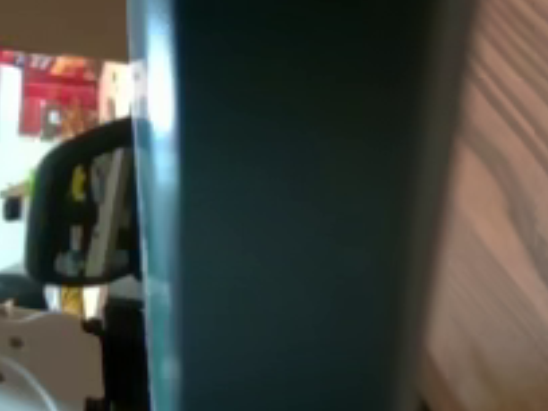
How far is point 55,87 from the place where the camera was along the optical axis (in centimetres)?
202.1

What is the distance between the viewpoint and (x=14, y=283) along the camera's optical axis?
2.001 metres

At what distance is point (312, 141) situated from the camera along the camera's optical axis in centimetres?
3.8

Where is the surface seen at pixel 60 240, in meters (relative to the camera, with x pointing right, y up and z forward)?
(-0.459, -0.075, 1.835)

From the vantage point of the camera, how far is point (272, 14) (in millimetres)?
36

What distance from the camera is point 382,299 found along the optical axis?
0.041 metres

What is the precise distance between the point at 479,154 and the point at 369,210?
14.16 inches

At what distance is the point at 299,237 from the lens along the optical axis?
0.040 metres

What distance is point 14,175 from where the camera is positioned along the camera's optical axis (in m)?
2.107

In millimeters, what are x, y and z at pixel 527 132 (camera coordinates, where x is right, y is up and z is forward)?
(98, 27, 357)

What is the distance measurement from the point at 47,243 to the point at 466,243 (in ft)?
4.959

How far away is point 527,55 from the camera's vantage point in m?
0.363

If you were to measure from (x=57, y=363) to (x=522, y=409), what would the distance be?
180 millimetres

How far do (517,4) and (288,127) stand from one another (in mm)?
358

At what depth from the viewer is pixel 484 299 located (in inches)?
14.60

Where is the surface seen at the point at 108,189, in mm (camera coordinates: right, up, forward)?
(-339, 32, 1767)
